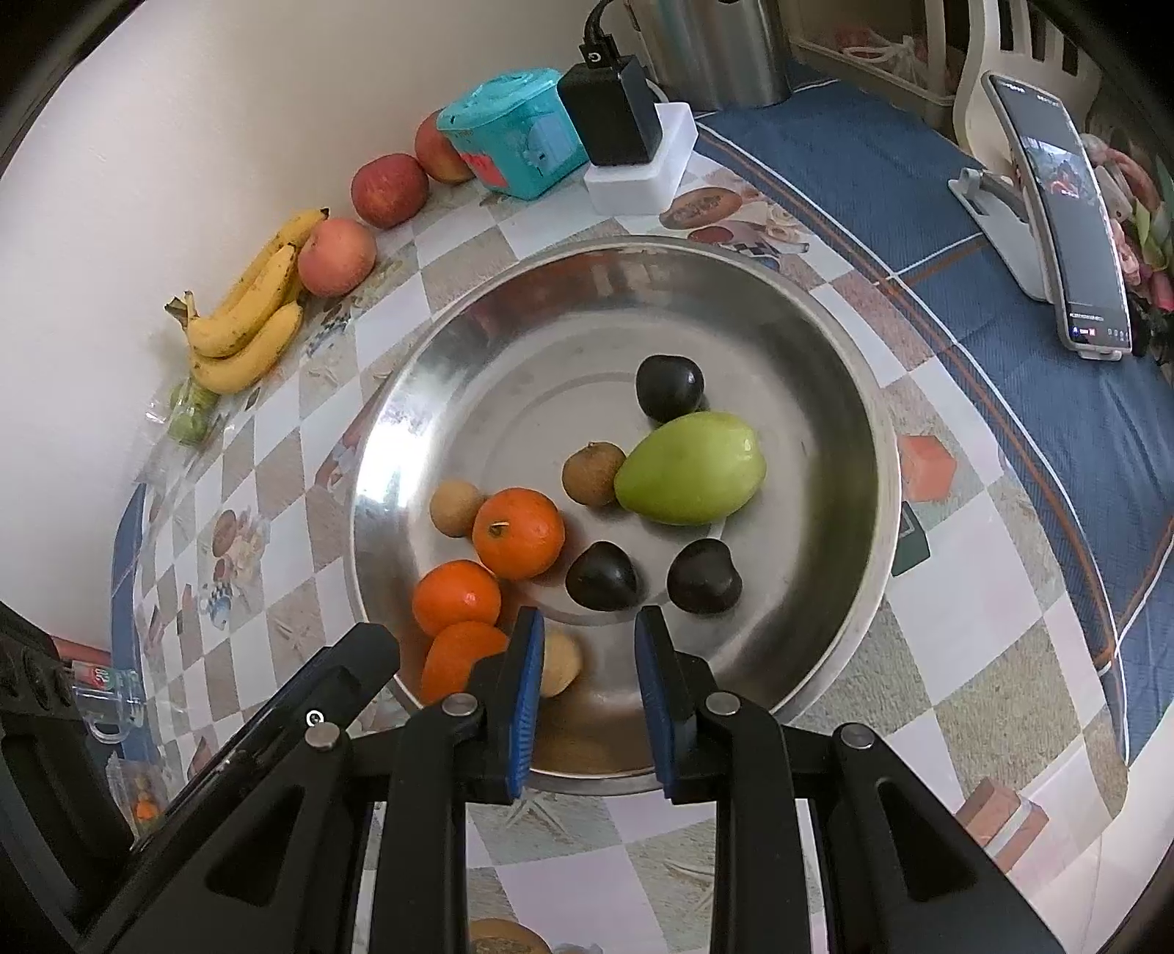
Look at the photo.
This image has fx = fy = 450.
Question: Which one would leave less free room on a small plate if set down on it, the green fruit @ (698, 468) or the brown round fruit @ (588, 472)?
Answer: the green fruit

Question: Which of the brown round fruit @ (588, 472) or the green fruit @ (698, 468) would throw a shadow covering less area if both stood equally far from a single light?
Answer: the brown round fruit

